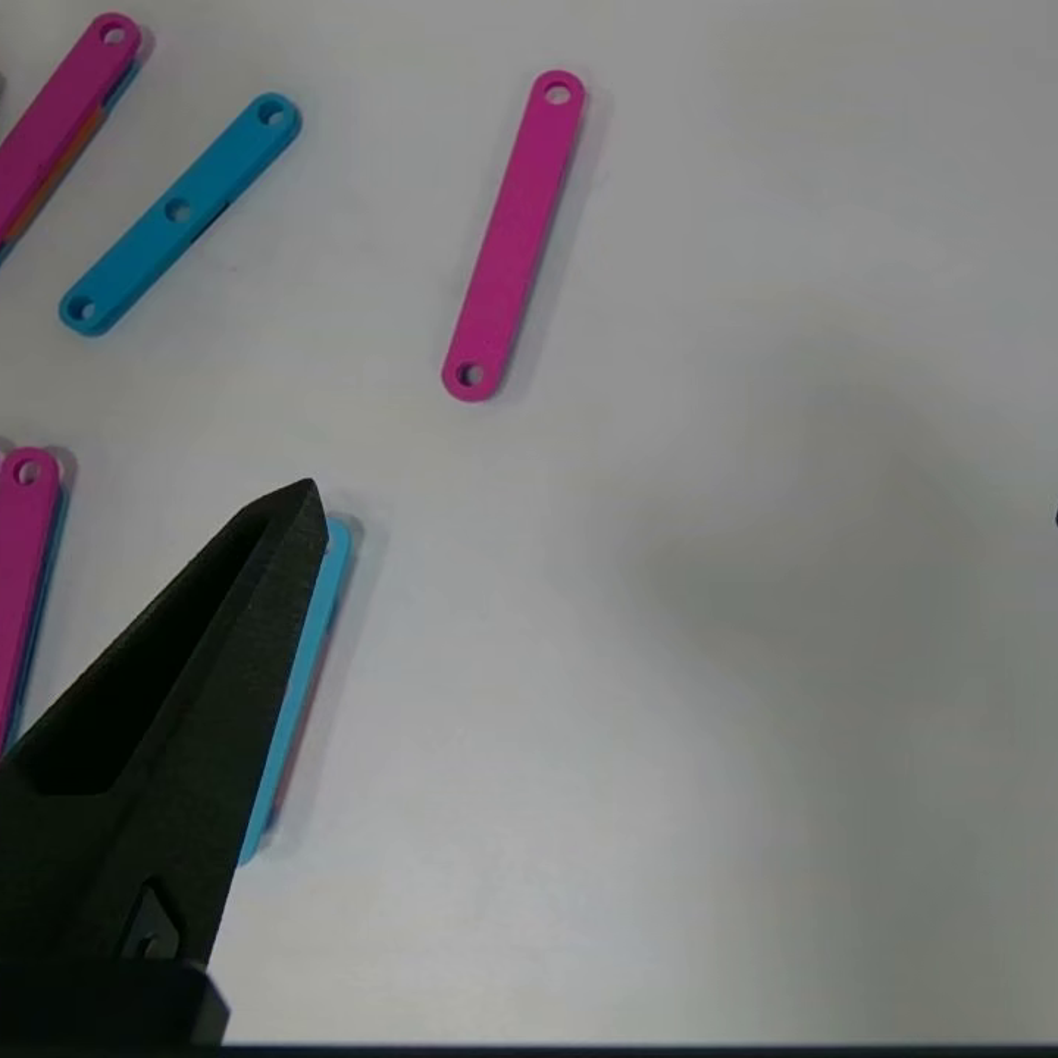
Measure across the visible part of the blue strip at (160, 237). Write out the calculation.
Actual size ≈ 11.6 cm
Endpoints: (72, 328), (290, 103)
Size in pixels = sqrt((290 - 72)^2 + (328 - 103)^2) = 313 px
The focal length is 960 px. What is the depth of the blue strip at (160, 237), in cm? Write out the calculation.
Depth = focal length * actual size / size in pixels = 960 * 11.6 / 313 = 35.6 cm
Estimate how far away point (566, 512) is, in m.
0.336
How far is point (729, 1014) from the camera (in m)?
0.303
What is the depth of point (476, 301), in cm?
33.7
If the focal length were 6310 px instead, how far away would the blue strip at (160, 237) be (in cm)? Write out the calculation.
Depth = focal length * actual size / size in pixels = 6310 * 11.6 / 313 = 233.9 cm
